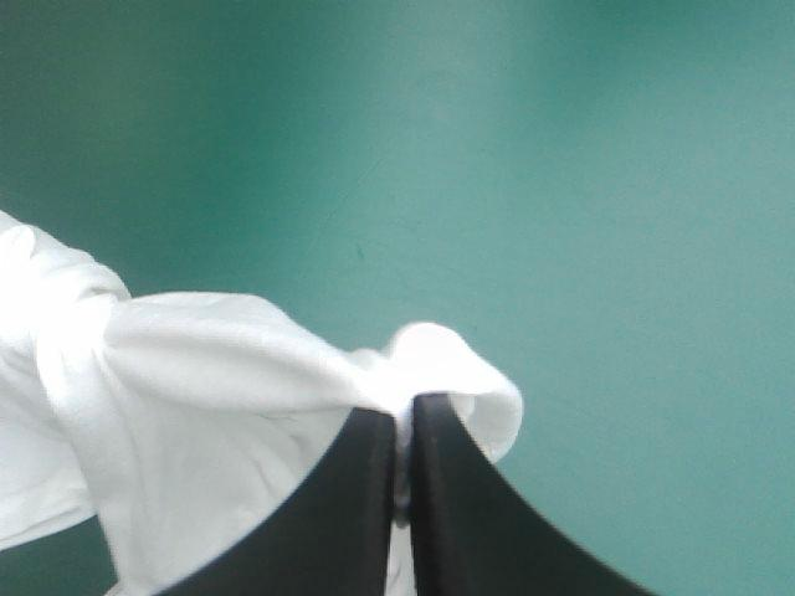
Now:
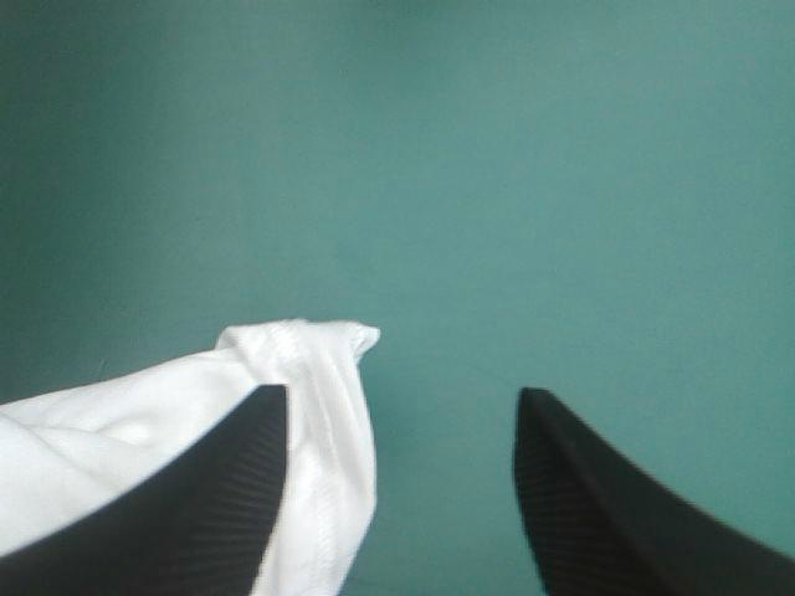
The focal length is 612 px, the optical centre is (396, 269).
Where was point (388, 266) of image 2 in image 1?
[603, 198]
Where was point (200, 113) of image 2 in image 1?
[490, 85]
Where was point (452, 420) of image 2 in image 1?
[638, 310]
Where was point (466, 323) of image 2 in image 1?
[656, 247]
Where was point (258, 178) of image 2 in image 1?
[522, 129]
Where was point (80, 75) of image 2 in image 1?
[421, 53]
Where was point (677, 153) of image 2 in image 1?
out of view
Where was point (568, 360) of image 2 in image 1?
[733, 287]
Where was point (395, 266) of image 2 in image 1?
[608, 199]
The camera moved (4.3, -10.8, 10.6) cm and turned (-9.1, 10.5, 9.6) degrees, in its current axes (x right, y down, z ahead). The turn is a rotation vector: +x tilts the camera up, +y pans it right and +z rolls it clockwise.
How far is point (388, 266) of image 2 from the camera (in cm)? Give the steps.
Match in image 1: (603, 198)
Lens distortion: small
Without the rotation = (603, 198) rotated by (9.1, -10.5, -9.6) degrees = (467, 78)
Parallax in y = 78 - 266 = -188 px
Pixels from centre = 78 - 269 = -191 px
Depth = (focal length · move down - pixels from centre · move ahead) / parallax = (612 · (-10.8) - (-191) · 10.6) / (-188) = (-6609.6 - (-2024.6)) / (-188) = -4585 / (-188) = 24.4 cm
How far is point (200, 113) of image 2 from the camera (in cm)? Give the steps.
Match in image 1: (490, 85)
Lens distortion: small
Without the rotation = (490, 85) rotated by (9.1, -10.5, -9.6) degrees = (338, -30)
Parallax in y = -30 - 113 = -143 px
Pixels from centre = -30 - 269 = -299 px
Depth = (focal length · move down - pixels from centre · move ahead) / parallax = (612 · (-10.8) - (-299) · 10.6) / (-143) = (-6609.6 - (-3169.4)) / (-143) = -3440.2 / (-143) = 24.1 cm
